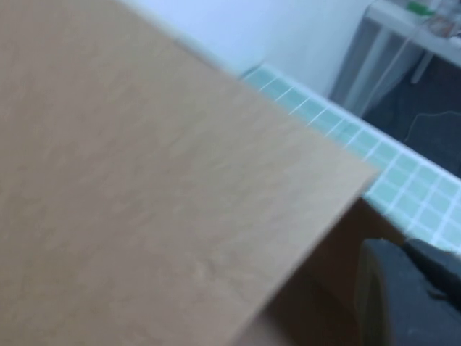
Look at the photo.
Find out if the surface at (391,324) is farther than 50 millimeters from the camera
yes
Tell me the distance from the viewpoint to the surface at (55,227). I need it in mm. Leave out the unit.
223
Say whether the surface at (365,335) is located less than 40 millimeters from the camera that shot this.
no
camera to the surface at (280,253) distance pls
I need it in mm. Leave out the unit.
233
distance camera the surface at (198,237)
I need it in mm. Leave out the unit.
231
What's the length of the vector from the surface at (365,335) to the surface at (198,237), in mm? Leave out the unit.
133
